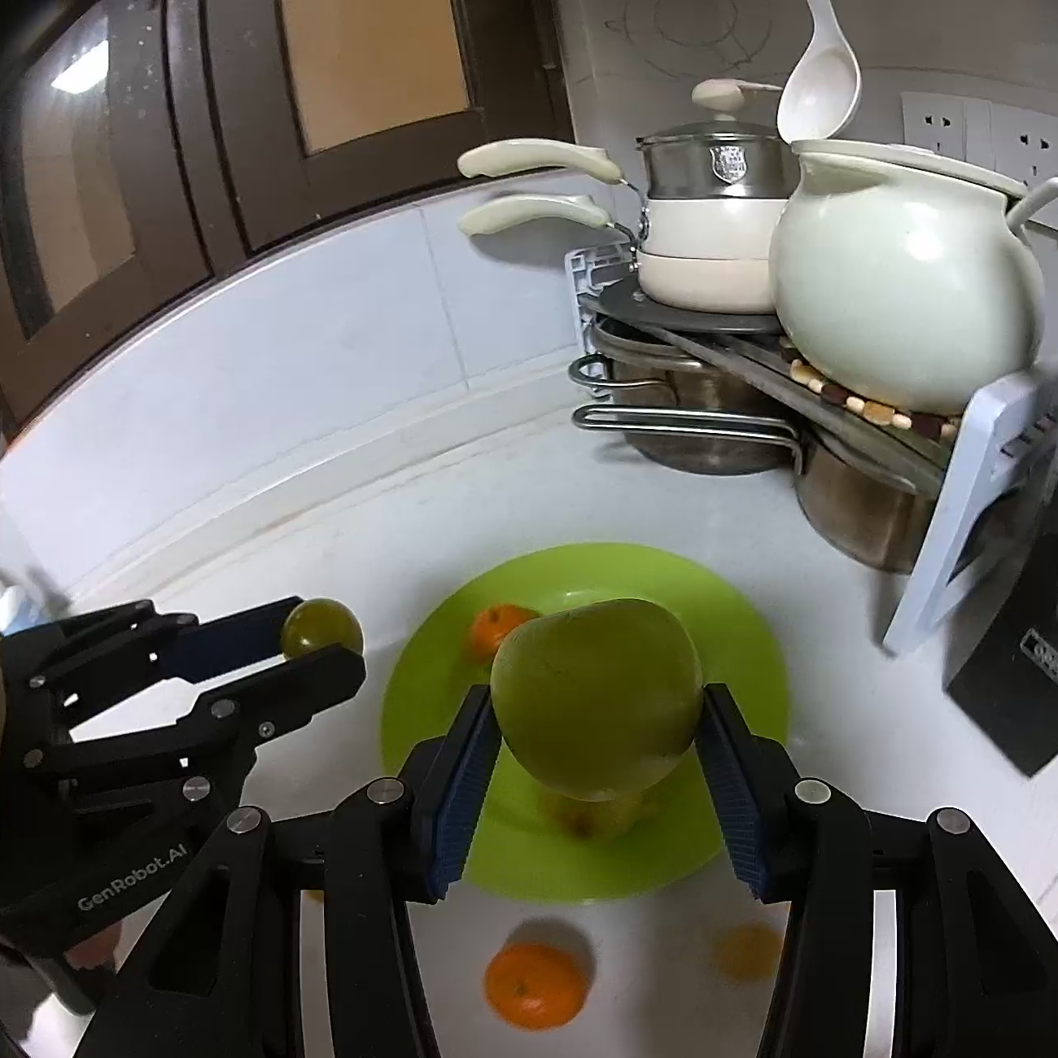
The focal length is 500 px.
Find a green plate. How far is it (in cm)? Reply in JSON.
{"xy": [519, 857], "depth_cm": 19.7}
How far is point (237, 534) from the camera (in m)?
0.429
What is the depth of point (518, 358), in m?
0.481
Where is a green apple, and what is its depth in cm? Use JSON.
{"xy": [596, 688], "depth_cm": 9.4}
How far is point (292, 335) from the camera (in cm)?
36.3
